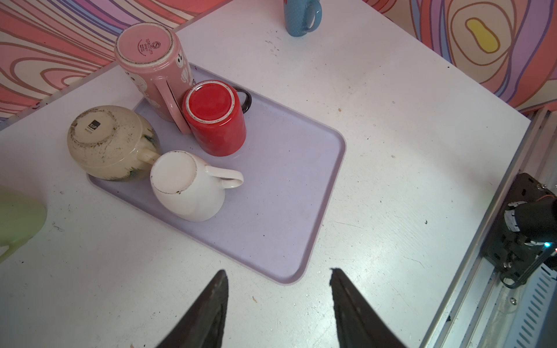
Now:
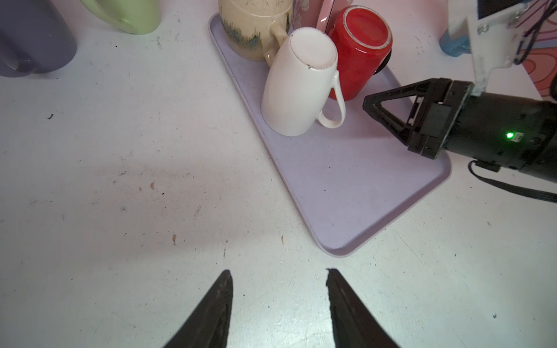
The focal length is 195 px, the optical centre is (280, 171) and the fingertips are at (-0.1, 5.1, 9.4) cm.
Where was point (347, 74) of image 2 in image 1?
[224, 140]
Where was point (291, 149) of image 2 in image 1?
[221, 224]
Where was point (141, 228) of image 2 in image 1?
out of view
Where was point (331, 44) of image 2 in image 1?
[185, 156]
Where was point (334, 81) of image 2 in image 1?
[209, 173]
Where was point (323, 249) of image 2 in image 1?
[286, 281]
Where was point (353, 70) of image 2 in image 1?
[228, 134]
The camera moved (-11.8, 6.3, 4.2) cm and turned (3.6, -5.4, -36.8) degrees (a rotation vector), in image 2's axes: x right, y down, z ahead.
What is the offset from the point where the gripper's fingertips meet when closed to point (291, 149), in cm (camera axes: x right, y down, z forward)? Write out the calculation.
Same point in image 1: (221, 224)
Lens distortion: small
With the camera's turn undone = (221, 224) rotated by (-3.6, 5.4, 36.8) degrees = (216, 195)
Shift in x = 216 - 291 = -75 px
Pixels from centre = 216 - 280 = -64 px
Depth = (focal length * move right - pixels from centre * move ahead) / shift = (195 * (-11.8) - (-64) * 4.2) / (-75) = (-2301 - (-268.8)) / (-75) = -2032.2 / (-75) = 27.1 cm
Right of the camera ~ 1.6 cm
Down from the camera ~ -2.8 cm
Offset = (right, down, depth) - fingertips = (1.6, -2.8, 27.1) - (-0.1, 5.1, 9.4) = (1.7, -7.9, 17.7) cm
Would closing now pinch that exact spot? no
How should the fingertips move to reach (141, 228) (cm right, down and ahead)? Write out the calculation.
Same point in image 1: out of view, so can't triangulate
Estimated depth ~ 21.1 cm
Right of the camera ~ -15.0 cm
Down from the camera ~ 5.9 cm
Offset = (right, down, depth) - fingertips = (-15.0, 5.9, 21.1) - (-0.1, 5.1, 9.4) = (-14.9, 0.8, 11.7) cm
Would closing now pinch that exact spot? no
